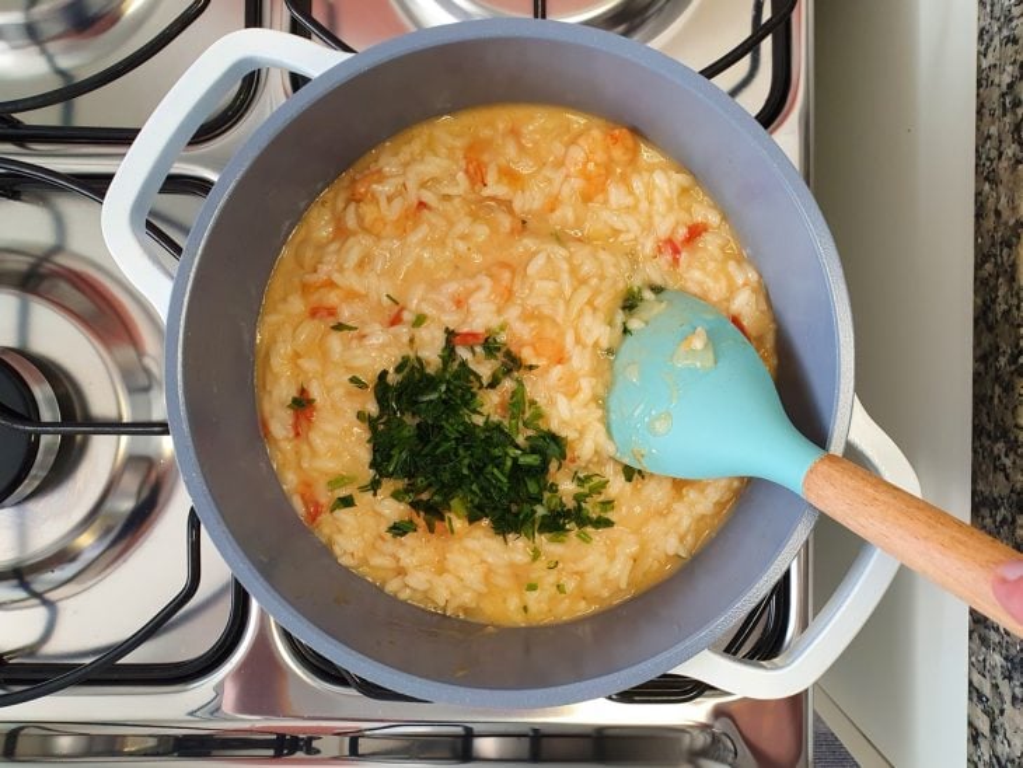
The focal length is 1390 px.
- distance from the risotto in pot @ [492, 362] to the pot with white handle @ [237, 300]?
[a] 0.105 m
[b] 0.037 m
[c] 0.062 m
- [a] 0.105 m
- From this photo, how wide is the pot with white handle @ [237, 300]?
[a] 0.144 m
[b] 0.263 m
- [b] 0.263 m
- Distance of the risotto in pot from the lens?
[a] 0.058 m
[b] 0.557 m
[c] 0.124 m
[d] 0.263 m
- [b] 0.557 m
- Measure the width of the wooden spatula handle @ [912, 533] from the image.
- 0.020 m
